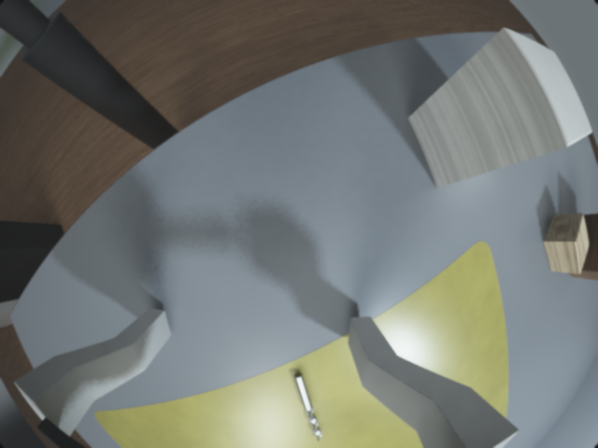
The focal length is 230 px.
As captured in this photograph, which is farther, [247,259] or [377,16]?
[377,16]

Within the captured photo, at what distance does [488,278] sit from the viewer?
11.1 cm

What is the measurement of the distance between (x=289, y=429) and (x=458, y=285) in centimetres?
13.5

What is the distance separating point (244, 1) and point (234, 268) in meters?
1.523

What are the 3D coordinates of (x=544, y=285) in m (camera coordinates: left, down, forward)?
(-0.218, 0.055, 0.116)

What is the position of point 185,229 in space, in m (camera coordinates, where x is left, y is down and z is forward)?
(0.056, 0.003, 0.104)

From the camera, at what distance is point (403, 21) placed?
2.939 ft

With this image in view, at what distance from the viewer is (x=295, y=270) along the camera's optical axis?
0.106 m

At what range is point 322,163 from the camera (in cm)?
10.9

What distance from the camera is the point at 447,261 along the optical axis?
110 millimetres

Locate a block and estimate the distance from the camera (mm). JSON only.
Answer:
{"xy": [554, 243], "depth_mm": 103}

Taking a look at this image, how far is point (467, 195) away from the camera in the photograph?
0.113 metres

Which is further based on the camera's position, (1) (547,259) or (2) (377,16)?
(2) (377,16)

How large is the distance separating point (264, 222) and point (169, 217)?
50 mm

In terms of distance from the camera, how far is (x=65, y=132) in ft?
2.522

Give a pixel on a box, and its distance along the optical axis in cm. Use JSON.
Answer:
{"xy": [499, 111], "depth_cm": 5.4}

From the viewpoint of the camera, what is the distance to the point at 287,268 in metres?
0.106

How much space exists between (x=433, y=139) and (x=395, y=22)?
57.60 inches
